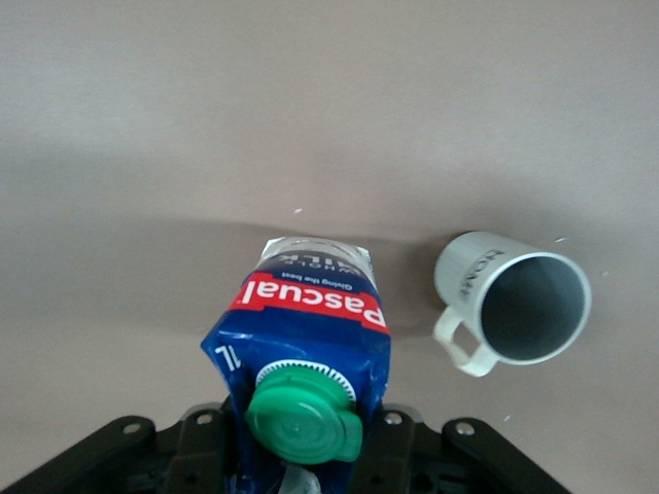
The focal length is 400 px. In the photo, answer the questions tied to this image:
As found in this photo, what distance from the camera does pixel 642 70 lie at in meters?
0.33

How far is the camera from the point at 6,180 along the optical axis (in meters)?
0.32

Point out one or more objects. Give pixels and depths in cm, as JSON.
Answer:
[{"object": "green cap", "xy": [304, 421], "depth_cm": 11.6}]

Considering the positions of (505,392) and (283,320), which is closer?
(283,320)

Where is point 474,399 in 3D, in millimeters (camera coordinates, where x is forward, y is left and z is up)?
(392, -140, -147)

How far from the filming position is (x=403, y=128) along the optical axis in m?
0.33

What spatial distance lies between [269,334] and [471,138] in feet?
0.92

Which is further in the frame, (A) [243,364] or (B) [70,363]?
(B) [70,363]

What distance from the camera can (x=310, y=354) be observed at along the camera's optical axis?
0.12 m

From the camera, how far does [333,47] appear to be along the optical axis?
312 millimetres

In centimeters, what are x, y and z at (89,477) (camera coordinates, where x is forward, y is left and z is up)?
(9.1, 5.6, -5.2)

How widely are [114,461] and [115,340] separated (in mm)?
291

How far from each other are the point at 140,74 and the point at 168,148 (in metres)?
0.06

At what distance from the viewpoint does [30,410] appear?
0.36 metres

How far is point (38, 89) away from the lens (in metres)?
0.30

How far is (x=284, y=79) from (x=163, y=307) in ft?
0.72

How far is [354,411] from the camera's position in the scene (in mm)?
123

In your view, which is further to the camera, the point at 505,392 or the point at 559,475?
the point at 559,475
